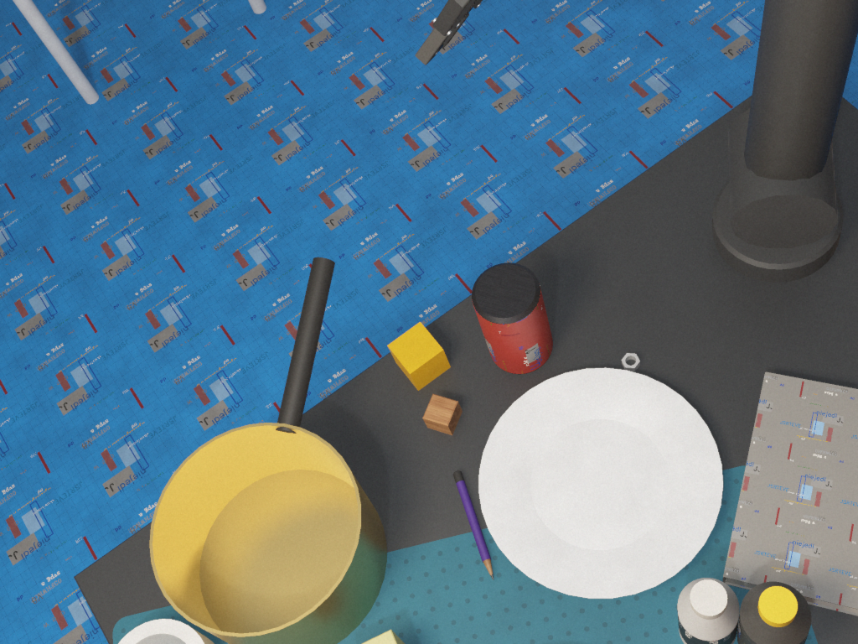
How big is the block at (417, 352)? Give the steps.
Actual size: about 5.6 cm
Opposite edges: (403, 333), (435, 377)
Size in pixels = sqrt((435 - 403)^2 + (377 - 333)^2) = 54 px
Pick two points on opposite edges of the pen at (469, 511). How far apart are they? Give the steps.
Actual size: about 11.2 cm
Opposite edges: (456, 472), (493, 580)
Size in pixels = sqrt((493 - 456)^2 + (580 - 472)^2) = 114 px
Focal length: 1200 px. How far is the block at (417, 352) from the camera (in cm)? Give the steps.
Distance = focal length * actual size / size in pixels = 1200 * 5.6 / 54 = 124.4 cm
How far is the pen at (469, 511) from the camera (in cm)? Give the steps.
Distance = focal length * actual size / size in pixels = 1200 * 11.2 / 114 = 117.9 cm
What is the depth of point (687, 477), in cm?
113.4
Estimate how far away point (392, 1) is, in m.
2.354
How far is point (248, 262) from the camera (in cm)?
213.7
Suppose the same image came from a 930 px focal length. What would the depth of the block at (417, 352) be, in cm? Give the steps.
Distance = focal length * actual size / size in pixels = 930 * 5.6 / 54 = 96.4 cm
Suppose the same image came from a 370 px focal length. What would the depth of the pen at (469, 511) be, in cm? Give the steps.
Distance = focal length * actual size / size in pixels = 370 * 11.2 / 114 = 36.4 cm
